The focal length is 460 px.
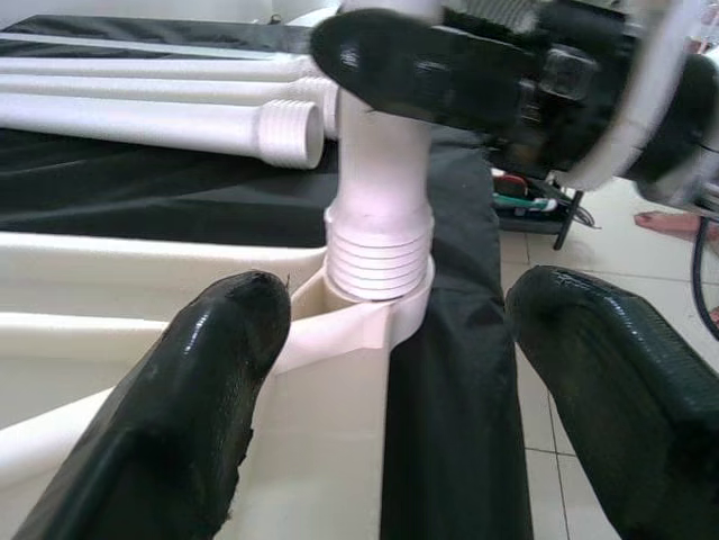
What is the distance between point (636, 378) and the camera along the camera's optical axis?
0.208 ft

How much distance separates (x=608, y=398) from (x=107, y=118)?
459 mm

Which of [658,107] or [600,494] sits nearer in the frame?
[600,494]

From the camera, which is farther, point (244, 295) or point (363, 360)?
point (363, 360)

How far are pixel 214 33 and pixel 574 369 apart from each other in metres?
0.909

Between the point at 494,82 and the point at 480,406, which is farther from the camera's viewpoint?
the point at 480,406

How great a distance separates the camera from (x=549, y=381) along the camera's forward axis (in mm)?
88

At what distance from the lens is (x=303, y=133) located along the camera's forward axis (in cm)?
34.9

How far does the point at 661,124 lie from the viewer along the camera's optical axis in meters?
0.131

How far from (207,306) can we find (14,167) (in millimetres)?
448

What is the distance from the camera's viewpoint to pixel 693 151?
13.6cm

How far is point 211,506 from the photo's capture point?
0.215 ft

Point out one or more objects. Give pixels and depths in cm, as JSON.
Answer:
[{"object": "socket", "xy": [372, 311], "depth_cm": 22.7}]

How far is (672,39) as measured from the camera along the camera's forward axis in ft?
0.383

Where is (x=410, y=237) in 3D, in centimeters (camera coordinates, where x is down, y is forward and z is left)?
(-1.5, 21.7, -2.2)

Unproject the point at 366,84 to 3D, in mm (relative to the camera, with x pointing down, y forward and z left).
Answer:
(-50, 122, -1)

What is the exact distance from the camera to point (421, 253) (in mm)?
228

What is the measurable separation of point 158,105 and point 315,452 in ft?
1.122
